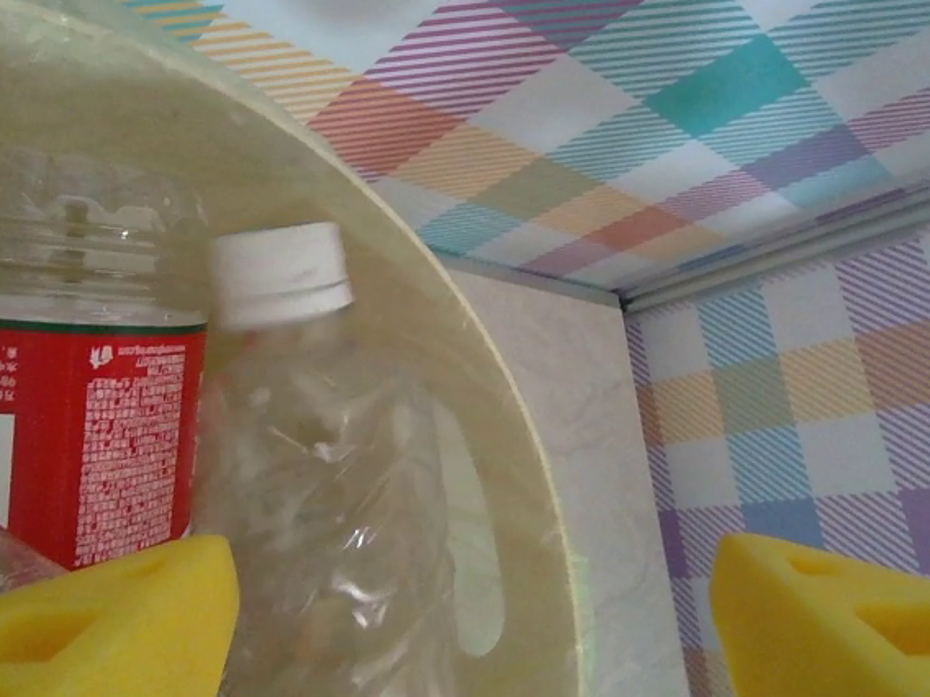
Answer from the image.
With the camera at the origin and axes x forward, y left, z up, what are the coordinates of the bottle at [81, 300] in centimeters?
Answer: [13.2, 8.0, 0.5]
